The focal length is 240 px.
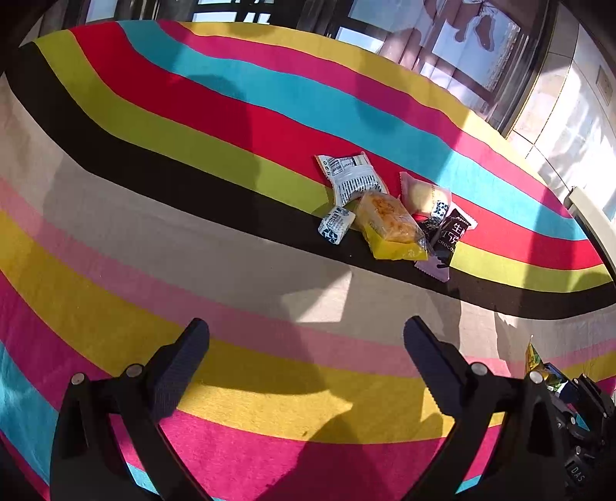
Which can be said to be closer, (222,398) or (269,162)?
(222,398)

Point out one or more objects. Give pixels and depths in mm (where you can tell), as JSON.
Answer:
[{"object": "striped cloth", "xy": [173, 127], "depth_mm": 182}, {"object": "dark chocolate packet", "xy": [453, 235], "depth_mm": 213}, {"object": "small white-blue sweet", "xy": [336, 224], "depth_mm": 188}, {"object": "white printed packet", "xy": [352, 179], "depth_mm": 215}, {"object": "clear packet", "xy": [422, 193]}, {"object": "yellow cake packet", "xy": [389, 226], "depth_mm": 181}]

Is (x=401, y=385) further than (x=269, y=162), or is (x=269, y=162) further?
(x=269, y=162)

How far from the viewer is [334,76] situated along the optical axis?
0.763 feet

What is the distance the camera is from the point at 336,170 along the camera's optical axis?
0.222 metres

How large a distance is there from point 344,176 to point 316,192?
0.102 ft

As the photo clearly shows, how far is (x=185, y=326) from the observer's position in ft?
0.377

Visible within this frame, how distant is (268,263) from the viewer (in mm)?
162

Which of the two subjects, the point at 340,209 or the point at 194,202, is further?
the point at 340,209

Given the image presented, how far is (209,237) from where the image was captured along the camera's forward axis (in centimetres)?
15.9

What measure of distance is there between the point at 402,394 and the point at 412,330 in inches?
2.42

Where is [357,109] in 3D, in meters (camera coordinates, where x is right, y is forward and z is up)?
(0.058, 0.241, 0.171)

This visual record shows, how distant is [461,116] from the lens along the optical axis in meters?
0.251

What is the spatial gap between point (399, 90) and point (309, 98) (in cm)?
12.2

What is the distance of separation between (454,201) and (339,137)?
168 mm

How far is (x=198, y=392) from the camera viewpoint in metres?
0.095

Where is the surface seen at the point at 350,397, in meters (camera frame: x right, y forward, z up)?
(0.024, 0.116, -0.081)

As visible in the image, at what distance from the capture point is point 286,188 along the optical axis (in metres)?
0.210
